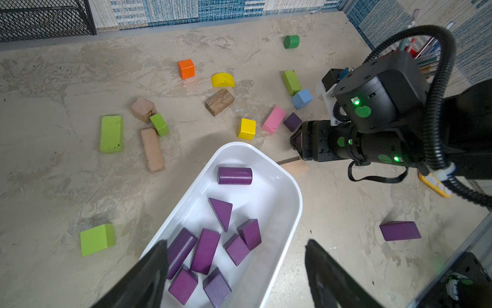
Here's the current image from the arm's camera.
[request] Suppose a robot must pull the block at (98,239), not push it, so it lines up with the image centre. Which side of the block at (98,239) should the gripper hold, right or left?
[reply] right
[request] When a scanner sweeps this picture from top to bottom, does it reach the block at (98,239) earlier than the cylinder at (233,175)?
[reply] no
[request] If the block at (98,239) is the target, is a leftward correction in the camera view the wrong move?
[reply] no
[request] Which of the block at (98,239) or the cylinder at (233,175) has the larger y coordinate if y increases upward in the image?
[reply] the cylinder
